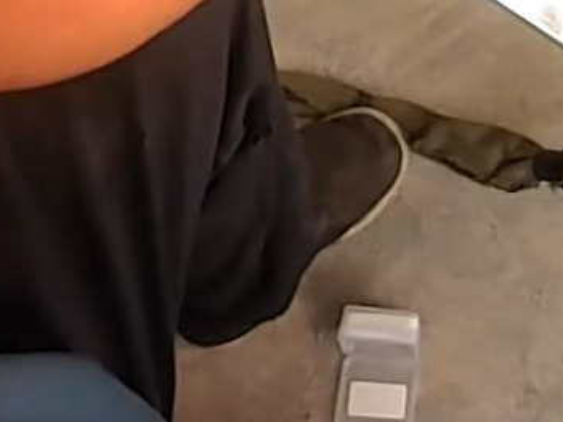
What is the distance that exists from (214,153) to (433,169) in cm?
37.9

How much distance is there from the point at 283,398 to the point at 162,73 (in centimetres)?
47.3

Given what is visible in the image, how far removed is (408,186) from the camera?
0.84m

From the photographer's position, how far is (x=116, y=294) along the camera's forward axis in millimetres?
475

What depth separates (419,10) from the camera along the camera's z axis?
894mm

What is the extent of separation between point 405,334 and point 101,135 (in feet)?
1.32

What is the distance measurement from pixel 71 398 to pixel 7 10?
0.14m

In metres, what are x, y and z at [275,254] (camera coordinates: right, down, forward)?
(-0.004, 0.034, 0.730)

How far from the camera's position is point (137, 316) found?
1.602 feet

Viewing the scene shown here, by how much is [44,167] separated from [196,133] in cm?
7.3

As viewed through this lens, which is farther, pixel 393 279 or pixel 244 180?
pixel 393 279

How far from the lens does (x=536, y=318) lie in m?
0.81

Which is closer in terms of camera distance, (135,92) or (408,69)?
(135,92)

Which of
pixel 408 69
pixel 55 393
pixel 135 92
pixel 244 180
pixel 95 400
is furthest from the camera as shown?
pixel 408 69

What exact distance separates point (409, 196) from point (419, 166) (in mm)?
29

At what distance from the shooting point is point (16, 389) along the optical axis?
310 mm

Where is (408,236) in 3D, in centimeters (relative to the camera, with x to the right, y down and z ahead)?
(11.4, 2.3, 83.4)

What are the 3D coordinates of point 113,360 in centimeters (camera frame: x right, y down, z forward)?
(-8.2, 7.5, 48.5)

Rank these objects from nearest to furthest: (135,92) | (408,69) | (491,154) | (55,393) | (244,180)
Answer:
(55,393)
(135,92)
(244,180)
(491,154)
(408,69)

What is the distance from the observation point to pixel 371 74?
904 mm

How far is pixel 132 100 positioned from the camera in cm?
43.0

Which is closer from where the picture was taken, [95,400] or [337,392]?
[95,400]

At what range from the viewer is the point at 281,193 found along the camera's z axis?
0.67m
